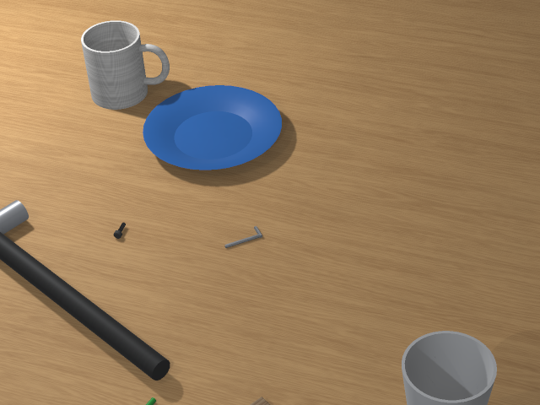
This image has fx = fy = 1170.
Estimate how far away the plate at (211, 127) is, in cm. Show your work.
True size ≈ 17.8 cm
Edge pixels: (142, 132), (280, 123)
Apparent size = √((280 - 142)² + (132 - 123)²) = 138 px
Depth = focal length · true size / apparent size = 1170 · 17.8 / 138 = 150.9 cm
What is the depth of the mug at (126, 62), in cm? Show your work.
True size ≈ 11.3 cm
Edge pixels: (119, 21), (134, 104)
Apparent size = √((134 - 119)² + (104 - 21)²) = 84 px
Depth = focal length · true size / apparent size = 1170 · 11.3 / 84 = 157.4 cm
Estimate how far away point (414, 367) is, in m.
1.10
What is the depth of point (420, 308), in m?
1.27
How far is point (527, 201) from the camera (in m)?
1.39
